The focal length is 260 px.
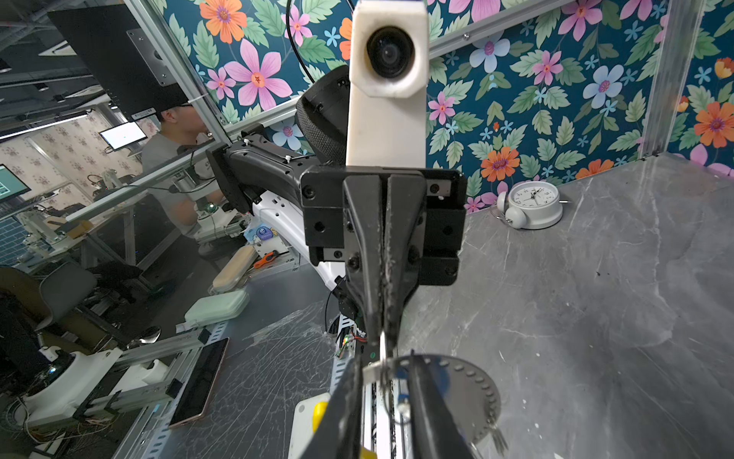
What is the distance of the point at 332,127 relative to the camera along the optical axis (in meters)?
0.218

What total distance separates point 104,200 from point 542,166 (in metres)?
1.107

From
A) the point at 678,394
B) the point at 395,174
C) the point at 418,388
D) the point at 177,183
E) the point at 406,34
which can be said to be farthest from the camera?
the point at 177,183

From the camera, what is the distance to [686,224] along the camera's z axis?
47.3 centimetres

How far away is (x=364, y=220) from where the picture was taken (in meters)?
0.117

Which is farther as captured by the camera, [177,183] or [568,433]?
[177,183]

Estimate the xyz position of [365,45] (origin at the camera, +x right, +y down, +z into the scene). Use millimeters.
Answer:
(-9, -77, 121)

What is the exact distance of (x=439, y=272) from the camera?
167 millimetres

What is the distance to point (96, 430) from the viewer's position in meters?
0.592

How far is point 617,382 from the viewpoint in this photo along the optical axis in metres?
0.340

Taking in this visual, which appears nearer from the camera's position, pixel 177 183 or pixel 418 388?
pixel 418 388

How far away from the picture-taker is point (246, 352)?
58.7 centimetres

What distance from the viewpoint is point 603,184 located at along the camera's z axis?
2.042 feet

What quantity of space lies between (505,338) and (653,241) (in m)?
0.326

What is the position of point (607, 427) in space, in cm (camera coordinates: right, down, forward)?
(26.8, 23.4, 31.1)

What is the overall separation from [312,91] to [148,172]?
2.304 feet

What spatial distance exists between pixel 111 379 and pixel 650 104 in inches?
59.43
